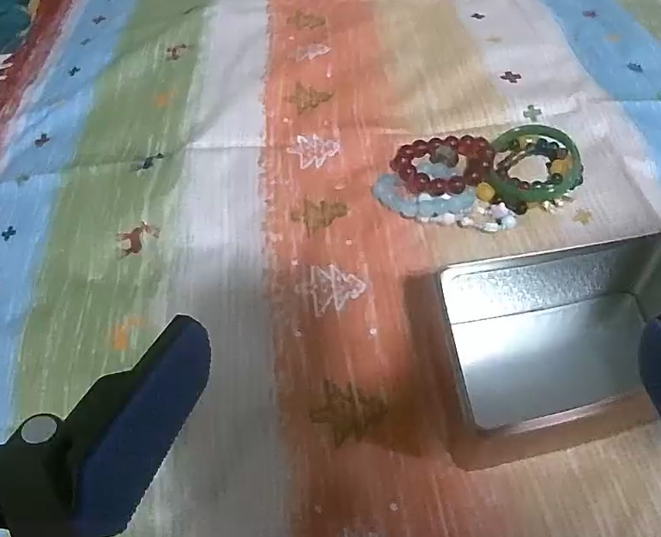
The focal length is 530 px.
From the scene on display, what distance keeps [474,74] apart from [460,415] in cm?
34.0

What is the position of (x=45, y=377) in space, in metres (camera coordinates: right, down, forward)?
(-0.190, 0.079, 0.309)

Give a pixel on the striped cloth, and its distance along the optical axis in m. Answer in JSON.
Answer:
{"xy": [210, 141], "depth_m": 0.419}

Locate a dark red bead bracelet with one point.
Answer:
(444, 165)

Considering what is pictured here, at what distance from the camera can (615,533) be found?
0.224 metres

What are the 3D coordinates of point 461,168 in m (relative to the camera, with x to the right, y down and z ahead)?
(0.099, -0.075, 0.386)

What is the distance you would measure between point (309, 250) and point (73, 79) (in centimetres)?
36.0

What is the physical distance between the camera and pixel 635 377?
27.5cm

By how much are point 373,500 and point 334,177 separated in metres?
0.232

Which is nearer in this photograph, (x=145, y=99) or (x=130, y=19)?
(x=145, y=99)

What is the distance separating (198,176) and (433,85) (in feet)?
0.728

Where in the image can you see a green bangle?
(538, 165)

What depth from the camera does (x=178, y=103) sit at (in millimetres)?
456

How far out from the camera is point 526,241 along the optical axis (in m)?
0.346

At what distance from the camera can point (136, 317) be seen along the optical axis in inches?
13.10

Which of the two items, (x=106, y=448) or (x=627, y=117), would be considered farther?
(x=627, y=117)

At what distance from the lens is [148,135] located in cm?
43.5

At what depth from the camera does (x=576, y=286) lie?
0.288 m

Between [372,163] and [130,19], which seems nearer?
[372,163]

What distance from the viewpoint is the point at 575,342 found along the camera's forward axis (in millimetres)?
292
